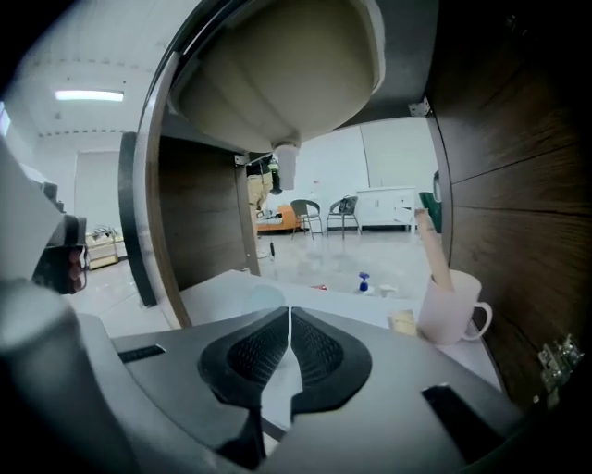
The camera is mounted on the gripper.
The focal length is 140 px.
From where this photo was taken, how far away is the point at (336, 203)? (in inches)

99.8 in

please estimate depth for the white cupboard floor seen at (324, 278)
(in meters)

0.945 m

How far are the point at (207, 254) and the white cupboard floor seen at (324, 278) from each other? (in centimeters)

74.4 cm

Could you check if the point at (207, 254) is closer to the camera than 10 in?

no

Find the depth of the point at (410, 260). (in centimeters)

98.4 cm

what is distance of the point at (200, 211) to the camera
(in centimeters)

44.3 cm

